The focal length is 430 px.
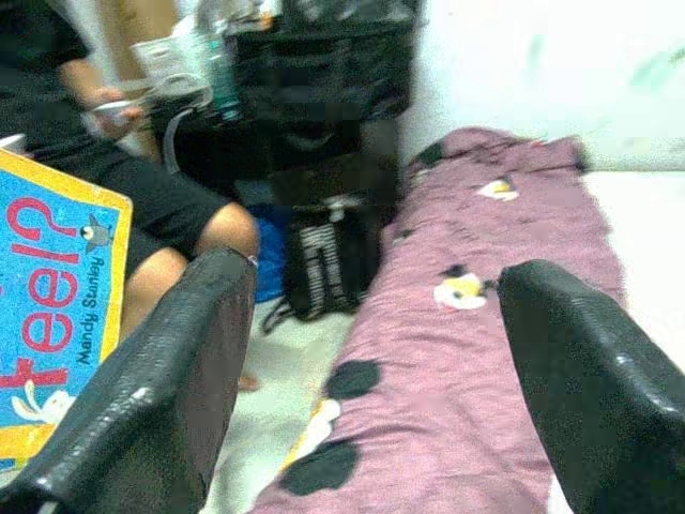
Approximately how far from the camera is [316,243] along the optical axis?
4.347 feet

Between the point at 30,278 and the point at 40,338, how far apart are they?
0.114ft

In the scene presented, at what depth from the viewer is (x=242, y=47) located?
1.08 meters

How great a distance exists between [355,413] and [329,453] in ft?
0.22

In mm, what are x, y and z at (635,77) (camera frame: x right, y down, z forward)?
(796, -474, 1182)

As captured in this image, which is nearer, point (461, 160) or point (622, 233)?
point (622, 233)

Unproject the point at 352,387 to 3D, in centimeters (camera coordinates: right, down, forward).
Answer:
(1.3, 19.2, 61.5)

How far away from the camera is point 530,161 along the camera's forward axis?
4.074 feet

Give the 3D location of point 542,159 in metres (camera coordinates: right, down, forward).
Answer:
(0.566, -0.263, 1.231)

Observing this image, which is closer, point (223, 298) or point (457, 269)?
point (223, 298)

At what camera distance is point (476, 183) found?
1170 mm

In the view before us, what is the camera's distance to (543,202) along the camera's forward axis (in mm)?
1037

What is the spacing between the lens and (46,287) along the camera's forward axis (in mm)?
252

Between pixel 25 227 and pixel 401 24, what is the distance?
97.7cm

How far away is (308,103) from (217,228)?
41.6 centimetres

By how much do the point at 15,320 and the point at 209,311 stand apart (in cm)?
23.4

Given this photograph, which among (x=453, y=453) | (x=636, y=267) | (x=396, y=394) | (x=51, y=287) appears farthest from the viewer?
(x=636, y=267)

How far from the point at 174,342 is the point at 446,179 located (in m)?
1.23

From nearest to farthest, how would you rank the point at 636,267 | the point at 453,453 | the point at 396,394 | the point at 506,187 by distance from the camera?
the point at 453,453
the point at 396,394
the point at 636,267
the point at 506,187

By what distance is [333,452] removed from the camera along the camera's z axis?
51.8cm

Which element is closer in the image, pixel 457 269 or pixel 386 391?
pixel 386 391

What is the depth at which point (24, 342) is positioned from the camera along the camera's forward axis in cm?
24.0

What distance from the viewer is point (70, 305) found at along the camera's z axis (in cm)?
26.0
